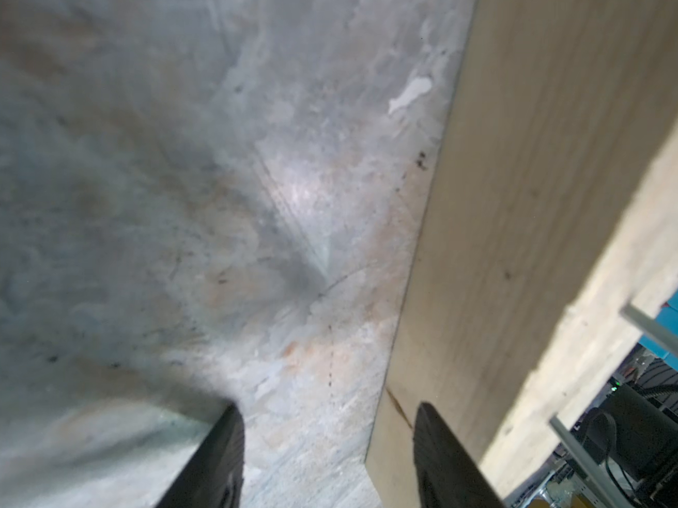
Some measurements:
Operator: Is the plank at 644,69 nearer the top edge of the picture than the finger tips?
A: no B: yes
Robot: B
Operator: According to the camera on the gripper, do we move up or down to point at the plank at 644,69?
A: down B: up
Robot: B
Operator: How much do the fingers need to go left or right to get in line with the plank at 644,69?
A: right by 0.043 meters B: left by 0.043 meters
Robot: A
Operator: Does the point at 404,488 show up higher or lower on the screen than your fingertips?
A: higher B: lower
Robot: B
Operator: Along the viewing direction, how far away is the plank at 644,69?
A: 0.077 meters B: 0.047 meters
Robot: B
